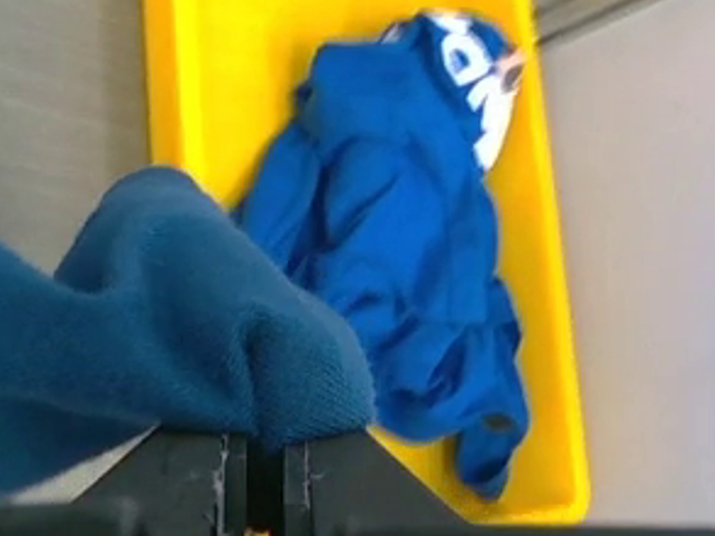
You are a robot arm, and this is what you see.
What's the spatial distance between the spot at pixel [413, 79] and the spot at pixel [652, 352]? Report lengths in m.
0.22 meters
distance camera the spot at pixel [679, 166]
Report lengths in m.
0.59 meters
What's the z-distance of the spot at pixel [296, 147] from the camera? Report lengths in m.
0.53 meters
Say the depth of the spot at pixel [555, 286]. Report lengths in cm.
58 centimeters
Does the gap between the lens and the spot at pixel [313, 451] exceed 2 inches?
Yes
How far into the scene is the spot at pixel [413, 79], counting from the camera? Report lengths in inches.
21 inches
